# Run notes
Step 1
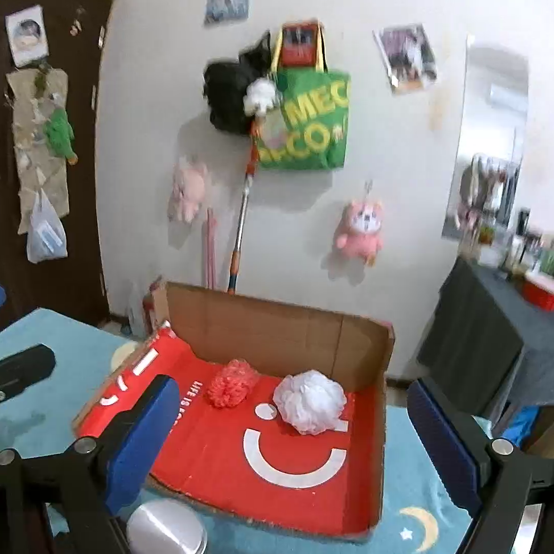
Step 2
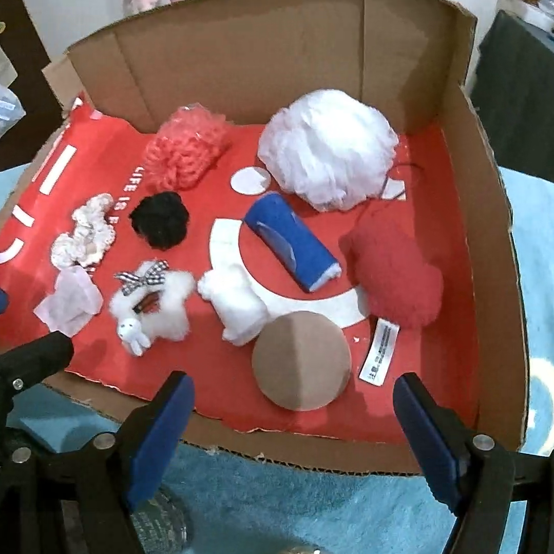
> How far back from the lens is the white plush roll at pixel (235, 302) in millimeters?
173
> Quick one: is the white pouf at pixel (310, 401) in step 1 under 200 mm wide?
Yes
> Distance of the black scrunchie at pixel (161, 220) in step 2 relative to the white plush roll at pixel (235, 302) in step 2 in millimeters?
83
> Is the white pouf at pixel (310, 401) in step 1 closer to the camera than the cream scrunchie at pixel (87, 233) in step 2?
No
